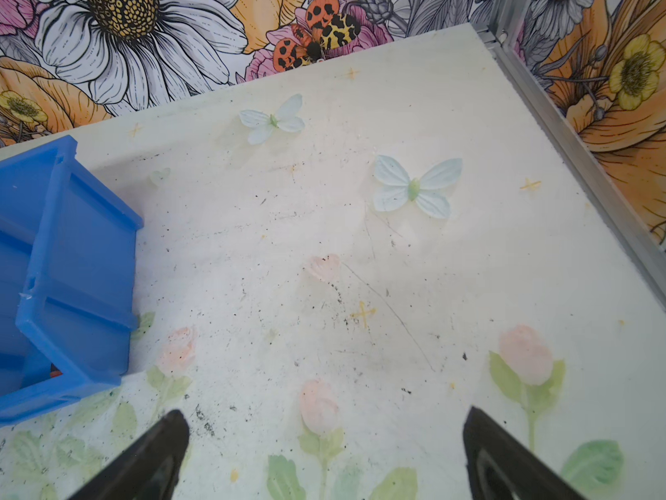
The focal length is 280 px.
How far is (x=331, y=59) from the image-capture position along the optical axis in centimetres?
48.9

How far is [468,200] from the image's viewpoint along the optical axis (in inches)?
12.80

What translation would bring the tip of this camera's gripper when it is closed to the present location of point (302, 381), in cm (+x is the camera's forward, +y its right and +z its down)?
(16.7, -2.5, 6.2)

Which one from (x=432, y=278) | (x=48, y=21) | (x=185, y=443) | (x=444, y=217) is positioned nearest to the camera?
(x=185, y=443)

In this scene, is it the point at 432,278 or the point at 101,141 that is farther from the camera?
the point at 101,141

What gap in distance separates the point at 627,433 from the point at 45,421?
52.7 centimetres

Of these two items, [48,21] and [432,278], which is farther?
[48,21]

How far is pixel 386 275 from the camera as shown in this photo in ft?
0.973

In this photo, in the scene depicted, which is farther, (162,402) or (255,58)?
(255,58)

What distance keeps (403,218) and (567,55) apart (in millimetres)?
331

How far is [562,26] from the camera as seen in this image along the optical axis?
40.6 centimetres

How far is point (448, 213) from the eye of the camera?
0.321 m

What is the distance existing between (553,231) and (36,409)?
530mm

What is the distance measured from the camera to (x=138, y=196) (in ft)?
1.333

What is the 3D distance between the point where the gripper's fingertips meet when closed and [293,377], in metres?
0.183

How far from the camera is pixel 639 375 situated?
0.228 m

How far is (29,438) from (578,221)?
1.969 feet

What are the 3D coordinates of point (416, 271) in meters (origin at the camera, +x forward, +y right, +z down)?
(0.294, 0.087, 0.022)

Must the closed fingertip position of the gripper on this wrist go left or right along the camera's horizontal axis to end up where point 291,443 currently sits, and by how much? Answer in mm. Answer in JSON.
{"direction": "left", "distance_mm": 32}

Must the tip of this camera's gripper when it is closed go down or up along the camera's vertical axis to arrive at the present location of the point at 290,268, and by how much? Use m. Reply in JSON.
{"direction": "up", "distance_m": 0.034}

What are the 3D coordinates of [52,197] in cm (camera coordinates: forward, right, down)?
(25.7, -26.4, -4.6)

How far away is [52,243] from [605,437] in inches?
18.64

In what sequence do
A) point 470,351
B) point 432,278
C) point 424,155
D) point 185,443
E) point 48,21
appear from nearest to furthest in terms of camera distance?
point 185,443, point 470,351, point 432,278, point 424,155, point 48,21

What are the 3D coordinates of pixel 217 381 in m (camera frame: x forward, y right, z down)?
(0.269, -0.115, 0.123)

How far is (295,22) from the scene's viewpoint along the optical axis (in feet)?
1.515

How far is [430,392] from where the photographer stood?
0.791 ft

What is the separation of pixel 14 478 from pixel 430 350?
419 millimetres
